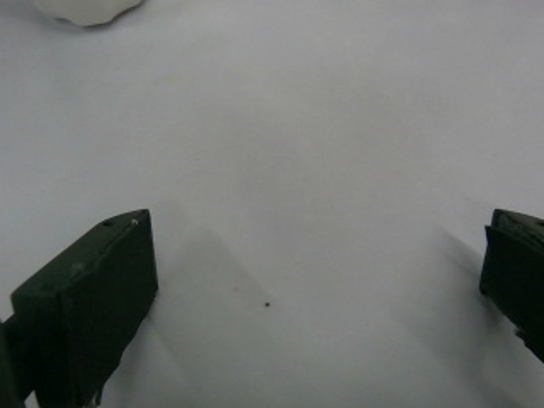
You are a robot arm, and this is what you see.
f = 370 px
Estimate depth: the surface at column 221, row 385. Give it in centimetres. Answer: Along the camera's viewing axis, the surface at column 221, row 385 is 9.0 cm out.
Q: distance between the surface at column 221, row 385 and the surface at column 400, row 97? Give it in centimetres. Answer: The vector from the surface at column 221, row 385 to the surface at column 400, row 97 has a length of 10.6 cm.
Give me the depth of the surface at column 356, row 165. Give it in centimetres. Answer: In this image, the depth of the surface at column 356, row 165 is roughly 11.6 cm.
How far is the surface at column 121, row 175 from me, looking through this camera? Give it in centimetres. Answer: The photo places the surface at column 121, row 175 at a depth of 11.8 cm.
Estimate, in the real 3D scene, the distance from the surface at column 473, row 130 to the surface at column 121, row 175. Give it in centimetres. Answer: The surface at column 473, row 130 and the surface at column 121, row 175 sit about 11.5 cm from each other.
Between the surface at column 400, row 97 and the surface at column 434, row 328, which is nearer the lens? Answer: When the surface at column 434, row 328 and the surface at column 400, row 97 are compared by distance to the camera, the closer is the surface at column 434, row 328.
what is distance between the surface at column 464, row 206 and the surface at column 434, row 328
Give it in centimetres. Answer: distance from the surface at column 464, row 206 to the surface at column 434, row 328 is roughly 3.8 cm
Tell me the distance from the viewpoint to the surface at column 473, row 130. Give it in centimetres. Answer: Relative to the camera, the surface at column 473, row 130 sits at a depth of 12.0 cm.
